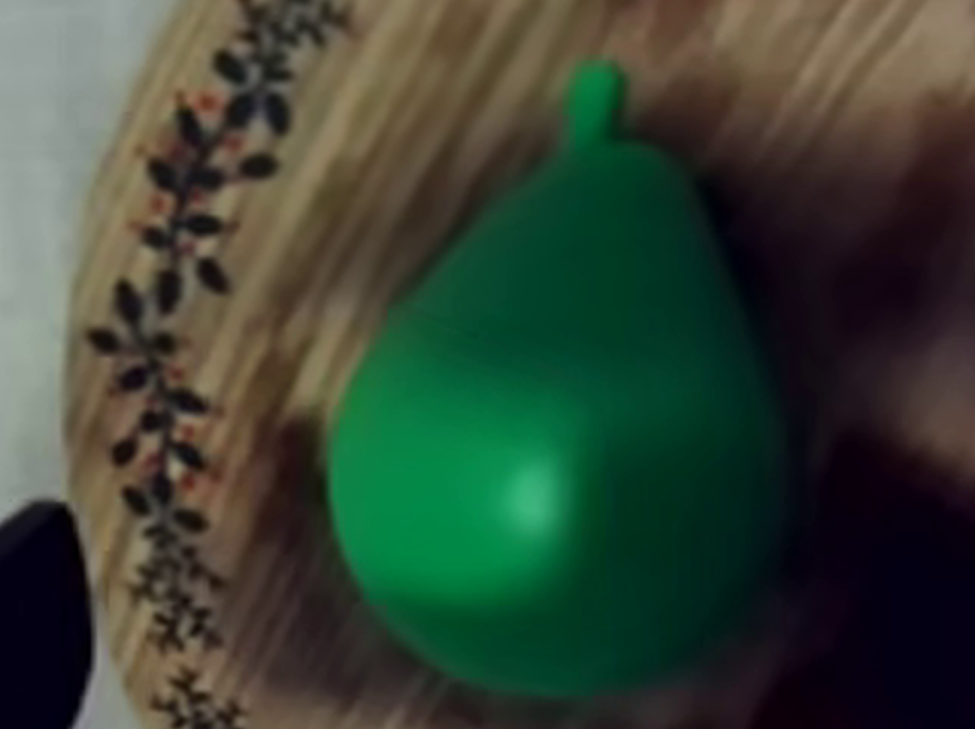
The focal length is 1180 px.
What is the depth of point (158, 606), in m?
0.244
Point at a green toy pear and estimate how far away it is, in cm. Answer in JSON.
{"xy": [558, 461], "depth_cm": 14.8}
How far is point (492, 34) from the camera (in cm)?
19.9
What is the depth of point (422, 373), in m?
0.159
